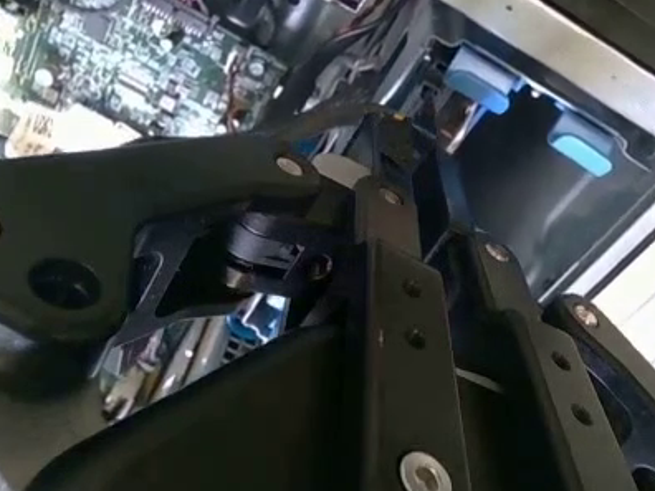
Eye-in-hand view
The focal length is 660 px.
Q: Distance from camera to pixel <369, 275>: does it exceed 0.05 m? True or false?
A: true
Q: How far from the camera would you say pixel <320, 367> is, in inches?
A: 3.2 in
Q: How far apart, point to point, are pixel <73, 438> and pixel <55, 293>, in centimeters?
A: 1.5 cm
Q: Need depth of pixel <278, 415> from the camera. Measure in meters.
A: 0.074 m
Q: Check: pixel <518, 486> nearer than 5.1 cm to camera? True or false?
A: false
